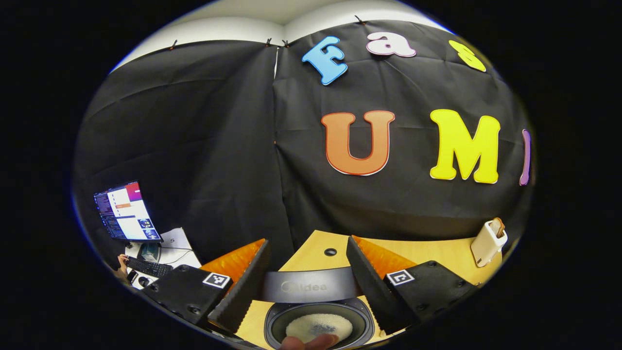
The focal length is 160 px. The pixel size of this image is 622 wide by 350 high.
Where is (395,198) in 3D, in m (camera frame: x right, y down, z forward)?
(0.332, 0.093, 0.522)

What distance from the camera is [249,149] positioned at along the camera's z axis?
28.48 inches

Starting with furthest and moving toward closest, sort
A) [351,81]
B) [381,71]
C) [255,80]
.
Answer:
1. [255,80]
2. [351,81]
3. [381,71]

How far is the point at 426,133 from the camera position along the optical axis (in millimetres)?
398

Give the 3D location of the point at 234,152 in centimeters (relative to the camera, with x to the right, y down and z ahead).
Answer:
(-36.5, -13.5, 68.7)

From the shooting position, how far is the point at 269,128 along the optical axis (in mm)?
758

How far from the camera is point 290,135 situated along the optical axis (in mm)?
738

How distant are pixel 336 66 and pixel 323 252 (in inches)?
36.34

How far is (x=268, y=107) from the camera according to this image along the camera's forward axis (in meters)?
0.725

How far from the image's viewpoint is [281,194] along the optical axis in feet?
2.808

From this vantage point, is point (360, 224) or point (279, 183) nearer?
point (360, 224)

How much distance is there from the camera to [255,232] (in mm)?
817

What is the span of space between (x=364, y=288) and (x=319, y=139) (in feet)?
2.161

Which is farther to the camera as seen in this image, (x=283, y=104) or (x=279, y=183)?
(x=279, y=183)

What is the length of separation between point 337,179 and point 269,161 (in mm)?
378

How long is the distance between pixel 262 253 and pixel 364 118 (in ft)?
1.978

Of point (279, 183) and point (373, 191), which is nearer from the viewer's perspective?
point (373, 191)

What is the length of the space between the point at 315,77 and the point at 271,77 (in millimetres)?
276

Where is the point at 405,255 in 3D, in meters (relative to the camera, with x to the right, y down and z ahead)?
(0.389, 0.360, 0.459)

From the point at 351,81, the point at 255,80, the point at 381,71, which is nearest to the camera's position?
the point at 381,71

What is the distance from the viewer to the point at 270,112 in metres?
0.740

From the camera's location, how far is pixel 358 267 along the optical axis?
9.9 centimetres

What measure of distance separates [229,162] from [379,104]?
72.6 centimetres
